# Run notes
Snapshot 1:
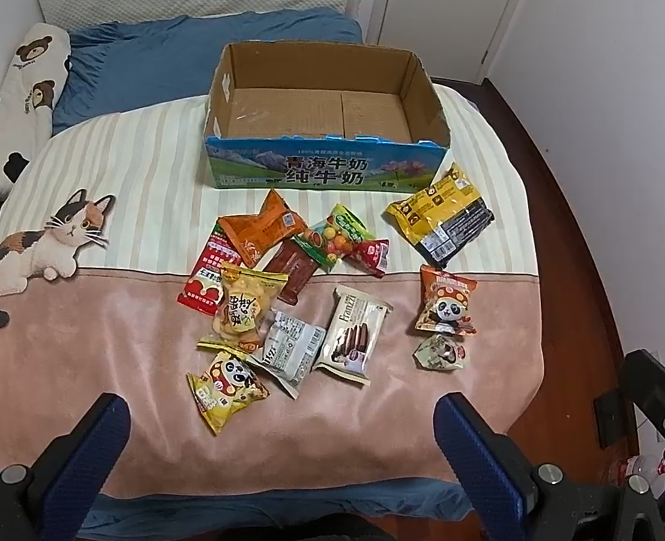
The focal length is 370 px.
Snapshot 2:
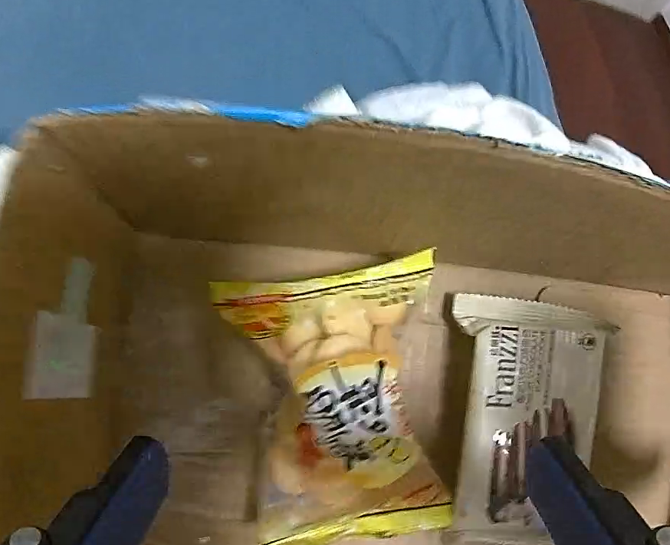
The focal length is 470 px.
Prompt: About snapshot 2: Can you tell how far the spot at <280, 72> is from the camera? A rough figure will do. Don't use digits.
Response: Sixty-six centimetres

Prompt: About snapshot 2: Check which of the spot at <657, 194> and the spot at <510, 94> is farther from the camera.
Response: The spot at <510, 94>

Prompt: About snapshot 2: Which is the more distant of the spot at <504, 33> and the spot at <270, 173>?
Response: The spot at <504, 33>

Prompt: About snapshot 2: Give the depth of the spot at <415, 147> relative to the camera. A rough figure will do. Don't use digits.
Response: Thirteen centimetres

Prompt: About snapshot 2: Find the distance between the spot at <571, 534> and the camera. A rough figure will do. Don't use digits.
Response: Eight centimetres

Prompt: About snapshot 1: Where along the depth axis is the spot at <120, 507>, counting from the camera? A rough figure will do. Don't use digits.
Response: Forty-nine centimetres

